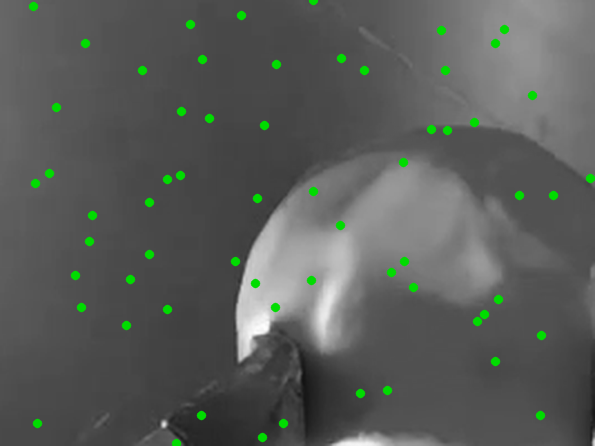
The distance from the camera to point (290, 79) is 201 millimeters.
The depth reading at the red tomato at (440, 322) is 95 millimeters.
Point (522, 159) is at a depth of 106 millimeters.
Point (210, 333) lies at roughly 205 millimeters from the camera.
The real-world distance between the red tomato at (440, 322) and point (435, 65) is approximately 114 millimeters.
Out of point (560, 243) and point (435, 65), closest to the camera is point (560, 243).
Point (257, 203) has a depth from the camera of 202 millimeters.
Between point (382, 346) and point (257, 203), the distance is 110 millimeters.
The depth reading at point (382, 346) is 97 millimeters.
